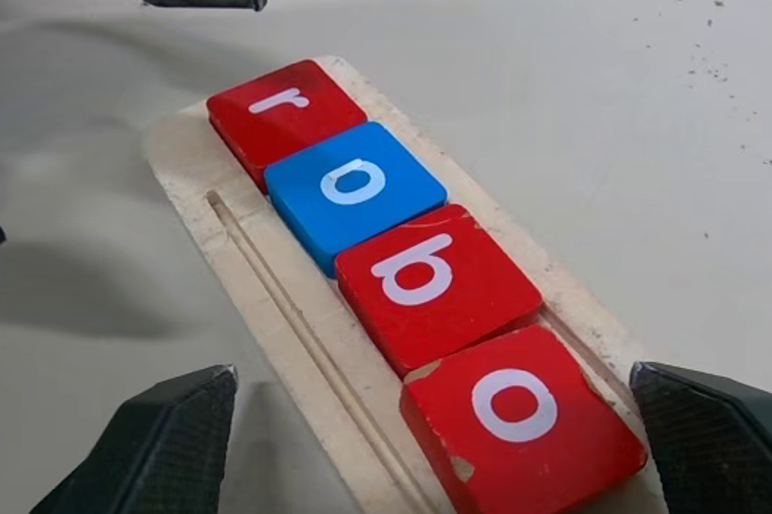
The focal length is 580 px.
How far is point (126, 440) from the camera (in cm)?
6.8
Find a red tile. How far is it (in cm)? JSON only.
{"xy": [433, 287], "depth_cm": 11.1}
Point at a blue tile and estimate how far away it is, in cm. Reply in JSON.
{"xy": [357, 183], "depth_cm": 12.8}
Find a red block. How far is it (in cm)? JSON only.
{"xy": [518, 437], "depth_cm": 9.1}
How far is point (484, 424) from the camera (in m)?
0.09
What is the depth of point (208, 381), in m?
0.09
